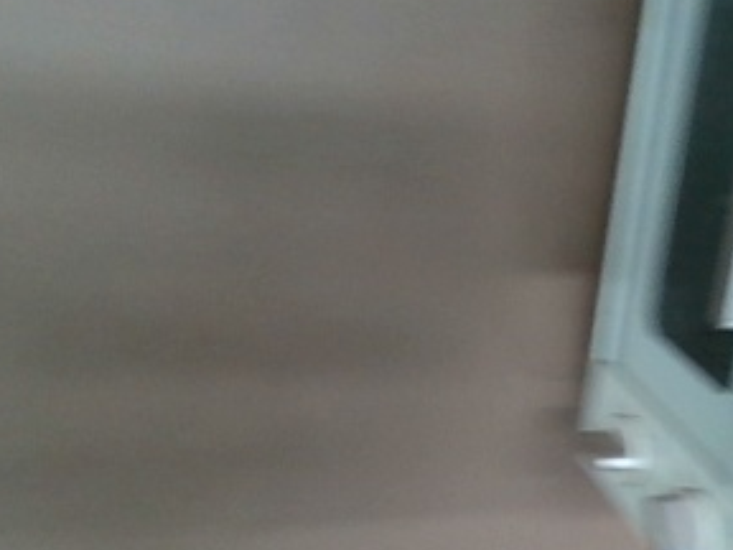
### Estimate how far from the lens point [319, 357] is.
0.528 m

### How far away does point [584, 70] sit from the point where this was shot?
0.505 m

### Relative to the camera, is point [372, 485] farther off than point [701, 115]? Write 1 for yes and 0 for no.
1

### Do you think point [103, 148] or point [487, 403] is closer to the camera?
Point [103, 148]

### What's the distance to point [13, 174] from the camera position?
0.468 m

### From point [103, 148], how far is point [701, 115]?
0.271 m

